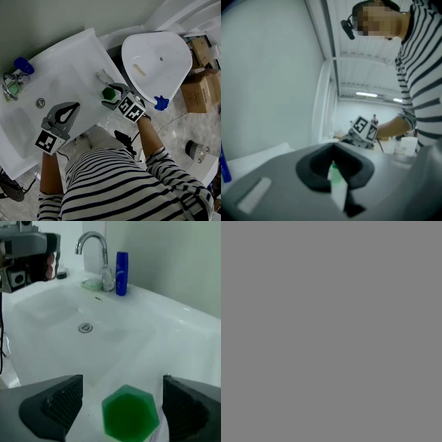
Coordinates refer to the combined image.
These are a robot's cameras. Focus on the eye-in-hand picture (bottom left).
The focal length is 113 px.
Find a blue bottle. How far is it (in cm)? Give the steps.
Location: (121, 273)
Endpoints: (121, 252), (121, 296)
Size in the image = 296 − 252 = 44 px
Physical size ≈ 17.8 cm
Distance = focal length × physical size ÷ size in the image = 113 × 17.8 ÷ 44 = 45.7 cm
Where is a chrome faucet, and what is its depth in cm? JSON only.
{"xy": [105, 256], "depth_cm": 43.3}
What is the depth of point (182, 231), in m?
0.360
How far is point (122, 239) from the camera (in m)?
0.566
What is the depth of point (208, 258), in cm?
34.2
